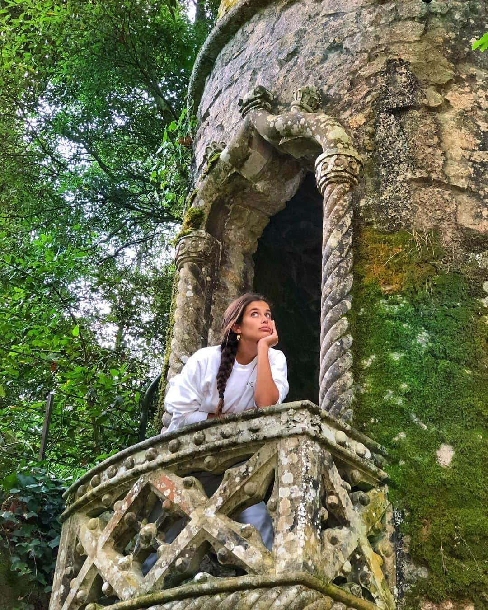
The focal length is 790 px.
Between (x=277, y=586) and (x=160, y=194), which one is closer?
(x=277, y=586)

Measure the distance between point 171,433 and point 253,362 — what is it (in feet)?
2.20

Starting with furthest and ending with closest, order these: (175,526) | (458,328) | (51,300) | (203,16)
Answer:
(203,16) → (51,300) → (458,328) → (175,526)

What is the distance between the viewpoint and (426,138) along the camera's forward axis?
4.91m

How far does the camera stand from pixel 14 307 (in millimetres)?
7684

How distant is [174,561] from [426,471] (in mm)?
1355

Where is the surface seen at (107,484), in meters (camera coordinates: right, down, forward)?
(-0.64, 0.85, 3.72)

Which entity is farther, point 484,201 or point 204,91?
point 204,91

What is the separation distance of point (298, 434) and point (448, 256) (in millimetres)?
1737

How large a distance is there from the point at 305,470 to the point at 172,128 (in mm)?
4676

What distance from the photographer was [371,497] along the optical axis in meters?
3.63

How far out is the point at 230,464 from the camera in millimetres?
3422

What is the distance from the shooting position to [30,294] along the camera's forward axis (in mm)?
7973

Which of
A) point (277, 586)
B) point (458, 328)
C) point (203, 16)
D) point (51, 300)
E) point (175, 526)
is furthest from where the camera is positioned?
point (203, 16)

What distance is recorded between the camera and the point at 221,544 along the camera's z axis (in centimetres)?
310

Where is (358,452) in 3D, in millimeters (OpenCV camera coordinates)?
(527, 677, 3633)

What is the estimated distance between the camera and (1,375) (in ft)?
22.7

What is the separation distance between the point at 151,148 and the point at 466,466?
7.20 meters

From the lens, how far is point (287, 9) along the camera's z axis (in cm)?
615

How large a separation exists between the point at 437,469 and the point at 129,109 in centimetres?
728

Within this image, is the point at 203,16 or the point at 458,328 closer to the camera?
the point at 458,328

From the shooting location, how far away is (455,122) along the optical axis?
498 cm

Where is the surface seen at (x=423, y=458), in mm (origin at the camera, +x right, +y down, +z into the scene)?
(877, 753, 3865)
